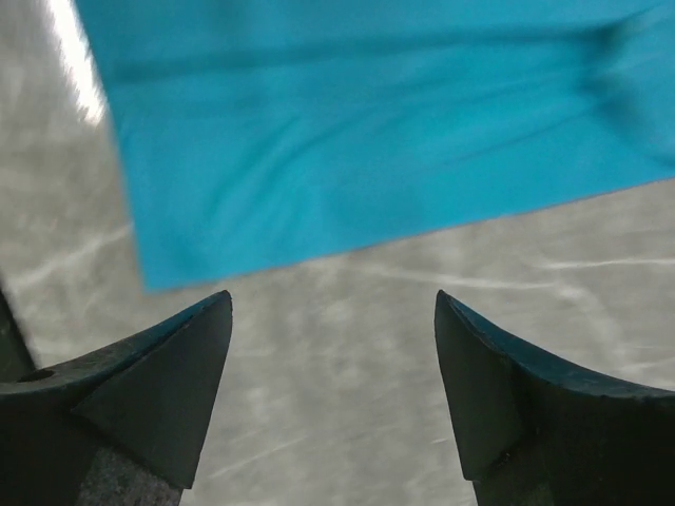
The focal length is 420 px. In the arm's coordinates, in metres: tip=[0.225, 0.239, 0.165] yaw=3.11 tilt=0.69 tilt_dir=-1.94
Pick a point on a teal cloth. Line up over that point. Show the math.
Teal cloth: at (291, 131)
Where the gripper would land: (282, 227)
Error right in the picture ≈ 0.008 m
Error up in the picture ≈ 0.066 m
Picture right, in the arm's axes = (cos(yaw), sin(yaw)) = (cos(3.11), sin(3.11)) = (-1.000, 0.032)
Picture up, in the arm's axes = (-sin(yaw), cos(yaw)) = (-0.032, -1.000)
Move = error right × picture right + error up × picture up = 0.008 × (-1.000, 0.032) + 0.066 × (-0.032, -1.000) = (-0.010, -0.066) m
Goal = tip + move = (0.225, 0.239) + (-0.010, -0.066) = (0.215, 0.173) m
Distance to move = √((-0.010)² + (-0.066)²) = 0.067 m
Lined up to begin with (within 0.02 m)? 0.067 ≥ 0.02, so no
